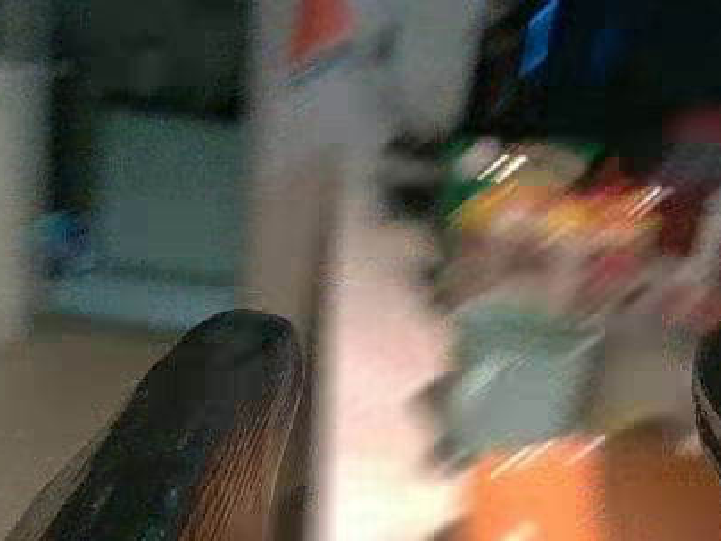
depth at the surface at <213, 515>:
6.9 cm
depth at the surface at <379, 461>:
40.6 cm
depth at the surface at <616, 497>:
30.4 cm
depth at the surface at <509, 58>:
74.7 cm
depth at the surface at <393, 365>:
53.8 cm
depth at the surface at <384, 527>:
34.8 cm
